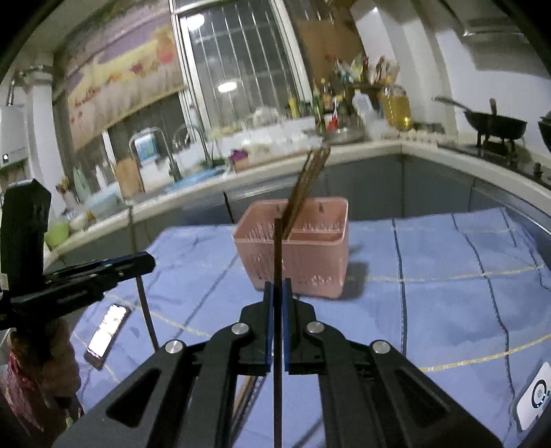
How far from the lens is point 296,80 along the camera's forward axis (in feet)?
3.557

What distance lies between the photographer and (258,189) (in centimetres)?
74.5

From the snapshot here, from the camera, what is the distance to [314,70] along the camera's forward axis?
103.8 centimetres

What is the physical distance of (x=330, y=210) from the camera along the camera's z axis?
32.2cm

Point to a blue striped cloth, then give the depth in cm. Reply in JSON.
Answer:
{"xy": [448, 276], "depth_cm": 25.5}

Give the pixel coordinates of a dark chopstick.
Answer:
[277,310]

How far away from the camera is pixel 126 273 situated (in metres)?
0.138

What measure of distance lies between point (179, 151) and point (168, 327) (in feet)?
3.695

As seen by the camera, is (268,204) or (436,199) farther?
(436,199)

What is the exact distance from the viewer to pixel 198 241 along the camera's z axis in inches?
21.66

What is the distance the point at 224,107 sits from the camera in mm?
1220

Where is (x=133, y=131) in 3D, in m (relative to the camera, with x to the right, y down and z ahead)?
(-0.987, -0.715, 1.069)

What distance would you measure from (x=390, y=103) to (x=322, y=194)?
0.647 metres

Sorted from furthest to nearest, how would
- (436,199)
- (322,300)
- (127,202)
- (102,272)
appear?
1. (127,202)
2. (436,199)
3. (322,300)
4. (102,272)

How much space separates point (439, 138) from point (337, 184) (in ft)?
1.752

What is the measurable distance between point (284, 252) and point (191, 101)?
4.169 ft

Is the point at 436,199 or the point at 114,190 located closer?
the point at 436,199

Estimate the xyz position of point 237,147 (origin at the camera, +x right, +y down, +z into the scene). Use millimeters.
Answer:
(-234, -513, 1142)

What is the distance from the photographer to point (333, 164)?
73.6 centimetres
